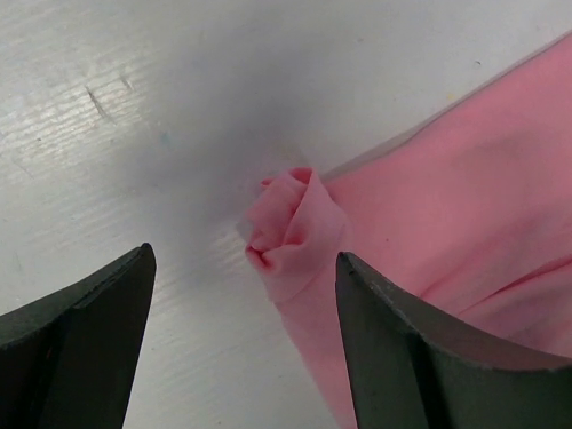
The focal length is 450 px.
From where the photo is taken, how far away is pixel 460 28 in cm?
22.4

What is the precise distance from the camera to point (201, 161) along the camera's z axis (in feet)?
0.696

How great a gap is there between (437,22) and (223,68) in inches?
4.25

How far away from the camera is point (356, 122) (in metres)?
0.225

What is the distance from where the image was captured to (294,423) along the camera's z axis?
264 mm

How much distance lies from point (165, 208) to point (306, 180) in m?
0.070

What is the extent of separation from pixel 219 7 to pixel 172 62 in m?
0.032

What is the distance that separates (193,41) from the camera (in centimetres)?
19.7

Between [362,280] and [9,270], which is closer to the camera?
[362,280]

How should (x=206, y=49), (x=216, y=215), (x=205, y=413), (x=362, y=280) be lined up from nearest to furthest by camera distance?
(x=362, y=280)
(x=206, y=49)
(x=216, y=215)
(x=205, y=413)

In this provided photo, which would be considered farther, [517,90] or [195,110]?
[517,90]

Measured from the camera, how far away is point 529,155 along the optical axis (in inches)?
9.76

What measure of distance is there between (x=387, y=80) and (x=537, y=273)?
0.148 m

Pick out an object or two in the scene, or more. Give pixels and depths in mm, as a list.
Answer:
- pink cloth (292, 227): 219 mm

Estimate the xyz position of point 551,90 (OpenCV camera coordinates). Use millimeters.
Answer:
(141, -66, 242)

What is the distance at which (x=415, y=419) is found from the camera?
0.076 meters

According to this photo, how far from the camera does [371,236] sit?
24.0cm

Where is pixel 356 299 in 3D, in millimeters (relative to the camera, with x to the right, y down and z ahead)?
(19, 23, 124)
